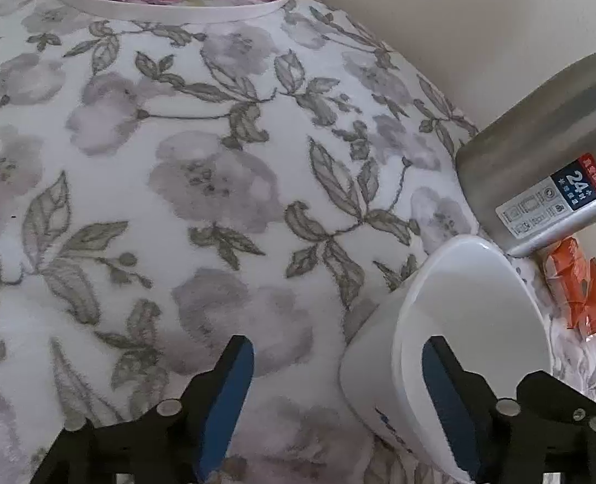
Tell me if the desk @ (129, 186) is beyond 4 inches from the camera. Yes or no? yes
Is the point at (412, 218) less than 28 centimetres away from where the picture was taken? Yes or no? yes
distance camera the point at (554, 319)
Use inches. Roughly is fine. 10 inches
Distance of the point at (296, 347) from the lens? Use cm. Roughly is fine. 15 centimetres
